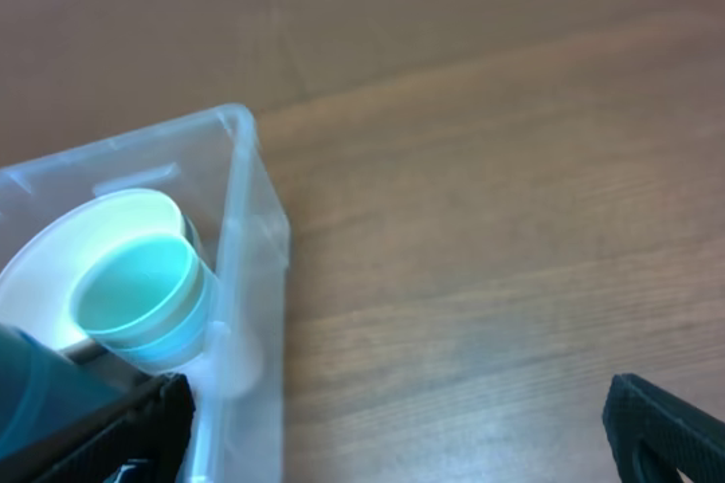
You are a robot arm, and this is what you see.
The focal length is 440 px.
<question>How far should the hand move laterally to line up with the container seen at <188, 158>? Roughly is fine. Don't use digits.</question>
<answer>twenty centimetres left</answer>
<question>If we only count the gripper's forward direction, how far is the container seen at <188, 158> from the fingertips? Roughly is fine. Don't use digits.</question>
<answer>thirty-five centimetres</answer>
